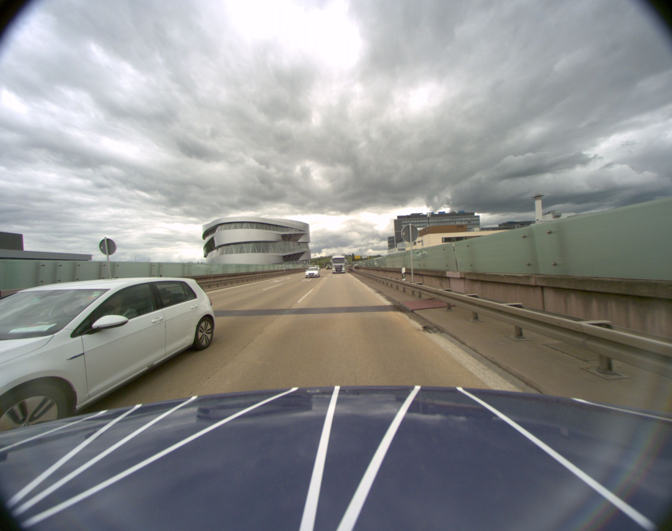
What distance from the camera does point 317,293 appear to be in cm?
1439

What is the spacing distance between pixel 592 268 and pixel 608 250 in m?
0.36

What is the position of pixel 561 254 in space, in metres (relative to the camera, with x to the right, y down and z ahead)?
(4.04, -0.19, 4.24)

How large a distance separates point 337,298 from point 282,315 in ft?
12.1

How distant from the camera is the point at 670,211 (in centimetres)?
278

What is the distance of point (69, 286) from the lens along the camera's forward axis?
32.8 feet

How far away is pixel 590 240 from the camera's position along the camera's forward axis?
3690 mm

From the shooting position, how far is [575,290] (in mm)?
3842

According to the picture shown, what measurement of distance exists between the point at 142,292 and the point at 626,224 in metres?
6.92

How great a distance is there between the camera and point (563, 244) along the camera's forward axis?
4.20m

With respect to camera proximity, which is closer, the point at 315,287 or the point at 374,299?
the point at 374,299

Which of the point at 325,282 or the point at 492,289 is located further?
the point at 325,282

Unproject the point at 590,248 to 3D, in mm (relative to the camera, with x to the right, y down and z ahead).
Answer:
(4002, -269, 3705)

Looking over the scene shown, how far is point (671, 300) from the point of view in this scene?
8.96 ft

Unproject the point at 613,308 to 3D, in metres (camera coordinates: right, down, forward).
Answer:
(4.06, 0.62, 3.44)

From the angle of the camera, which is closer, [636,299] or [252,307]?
[636,299]

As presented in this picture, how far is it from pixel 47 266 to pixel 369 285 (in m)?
15.7

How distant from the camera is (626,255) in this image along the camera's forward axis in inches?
128

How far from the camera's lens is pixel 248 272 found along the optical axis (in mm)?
28957

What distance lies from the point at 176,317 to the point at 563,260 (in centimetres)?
673

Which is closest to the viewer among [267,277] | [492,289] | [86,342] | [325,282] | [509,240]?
[86,342]

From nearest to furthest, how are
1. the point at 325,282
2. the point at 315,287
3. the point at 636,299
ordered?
1. the point at 636,299
2. the point at 315,287
3. the point at 325,282

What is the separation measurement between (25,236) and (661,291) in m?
97.7
